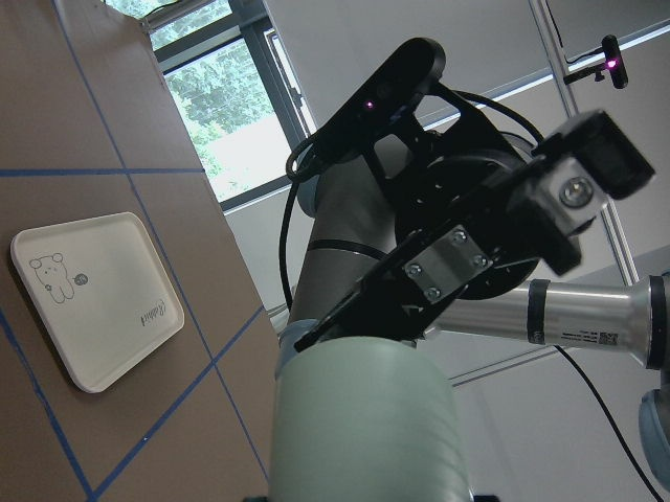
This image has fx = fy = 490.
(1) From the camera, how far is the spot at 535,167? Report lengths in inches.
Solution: 7.8 in
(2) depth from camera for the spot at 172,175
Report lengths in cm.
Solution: 109.3 cm
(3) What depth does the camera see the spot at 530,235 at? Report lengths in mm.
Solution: 200 mm
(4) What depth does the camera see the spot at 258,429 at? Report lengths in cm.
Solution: 103.0 cm
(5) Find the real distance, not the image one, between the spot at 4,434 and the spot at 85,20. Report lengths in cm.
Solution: 81.9 cm
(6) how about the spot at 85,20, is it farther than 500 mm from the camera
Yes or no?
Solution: yes
